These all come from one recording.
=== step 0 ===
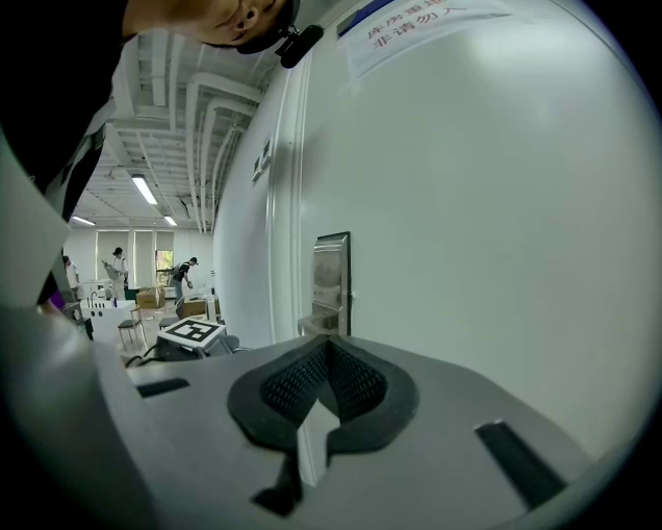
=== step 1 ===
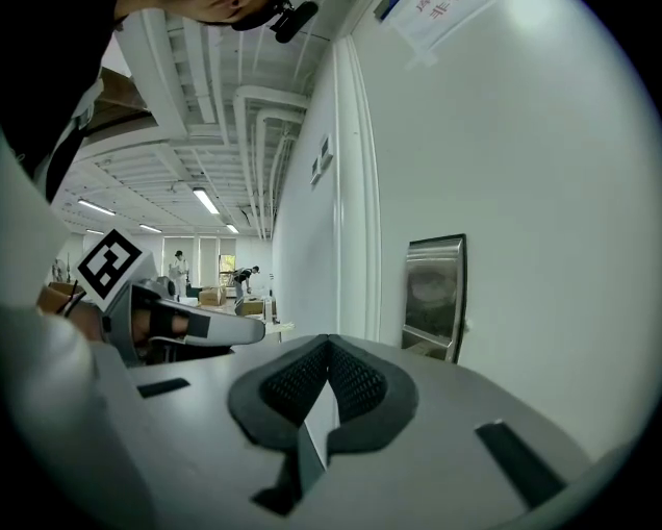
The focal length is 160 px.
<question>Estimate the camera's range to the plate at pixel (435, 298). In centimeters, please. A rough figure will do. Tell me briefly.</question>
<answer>Depth: 14 cm.</answer>
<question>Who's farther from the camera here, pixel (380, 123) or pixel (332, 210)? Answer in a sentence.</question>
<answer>I think pixel (332, 210).</answer>
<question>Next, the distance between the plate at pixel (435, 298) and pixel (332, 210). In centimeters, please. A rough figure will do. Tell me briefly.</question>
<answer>Straight line: 34 cm.</answer>
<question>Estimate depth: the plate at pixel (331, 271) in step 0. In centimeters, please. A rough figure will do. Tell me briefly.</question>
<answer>22 cm, roughly.</answer>
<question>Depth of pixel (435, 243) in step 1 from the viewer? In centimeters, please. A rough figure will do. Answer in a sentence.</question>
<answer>It's 15 cm away.</answer>
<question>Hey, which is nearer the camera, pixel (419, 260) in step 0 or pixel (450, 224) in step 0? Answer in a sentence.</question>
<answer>I'd say pixel (450, 224) in step 0.</answer>
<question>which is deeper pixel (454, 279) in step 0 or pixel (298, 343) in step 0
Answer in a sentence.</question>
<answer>That's pixel (454, 279) in step 0.</answer>
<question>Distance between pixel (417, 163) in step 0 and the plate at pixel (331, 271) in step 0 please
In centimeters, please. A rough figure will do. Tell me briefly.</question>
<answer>About 17 cm apart.</answer>
